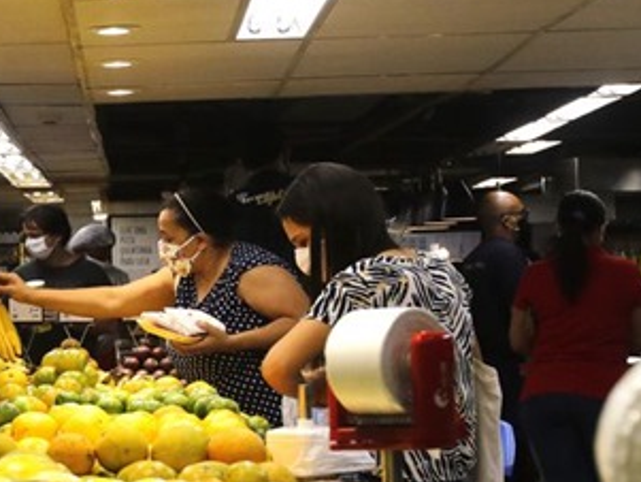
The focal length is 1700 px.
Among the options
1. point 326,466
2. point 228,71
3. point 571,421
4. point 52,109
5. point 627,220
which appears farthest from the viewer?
point 627,220

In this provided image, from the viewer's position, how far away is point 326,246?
4.04 m

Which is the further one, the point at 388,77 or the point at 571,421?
the point at 388,77

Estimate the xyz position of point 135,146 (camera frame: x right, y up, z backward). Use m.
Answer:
(-1.57, 0.81, -14.45)

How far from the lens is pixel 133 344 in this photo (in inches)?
445

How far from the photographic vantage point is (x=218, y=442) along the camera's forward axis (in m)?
3.56

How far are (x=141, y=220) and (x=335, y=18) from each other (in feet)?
34.7

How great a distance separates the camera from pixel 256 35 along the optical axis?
784cm

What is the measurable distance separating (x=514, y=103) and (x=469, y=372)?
334 inches

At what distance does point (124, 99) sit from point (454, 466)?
21.7ft

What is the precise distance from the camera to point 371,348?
277 centimetres

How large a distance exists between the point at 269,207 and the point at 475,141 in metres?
5.95

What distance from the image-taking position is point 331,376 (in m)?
2.84

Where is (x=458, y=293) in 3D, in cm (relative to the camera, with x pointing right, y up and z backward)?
(30, -12, -384)

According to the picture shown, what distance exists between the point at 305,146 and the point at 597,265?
859 centimetres

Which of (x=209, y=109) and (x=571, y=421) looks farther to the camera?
(x=209, y=109)

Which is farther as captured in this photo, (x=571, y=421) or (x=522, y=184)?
(x=522, y=184)

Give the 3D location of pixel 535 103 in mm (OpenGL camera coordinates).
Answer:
(1486, 959, -12294)

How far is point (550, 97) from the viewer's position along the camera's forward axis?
11.9 m

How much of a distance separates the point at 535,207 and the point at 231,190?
3.29 meters

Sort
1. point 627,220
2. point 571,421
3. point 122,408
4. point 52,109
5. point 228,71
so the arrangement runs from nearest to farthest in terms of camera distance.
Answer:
point 122,408
point 571,421
point 228,71
point 52,109
point 627,220

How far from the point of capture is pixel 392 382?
2.78m

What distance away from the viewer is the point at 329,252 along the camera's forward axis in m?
4.04
